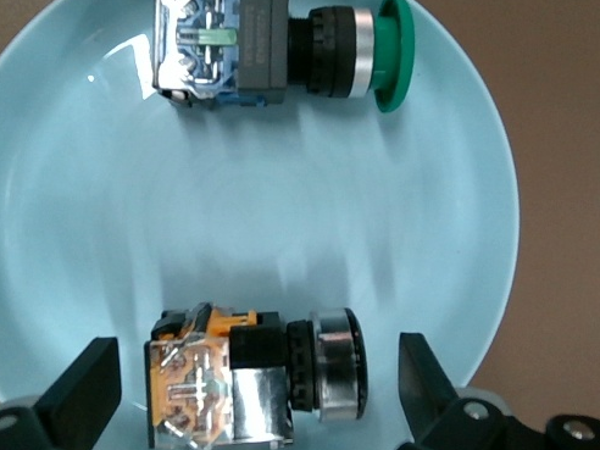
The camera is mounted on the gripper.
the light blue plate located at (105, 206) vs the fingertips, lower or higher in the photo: Higher.
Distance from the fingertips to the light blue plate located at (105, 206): 72 mm.
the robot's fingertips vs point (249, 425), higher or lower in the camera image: Higher.
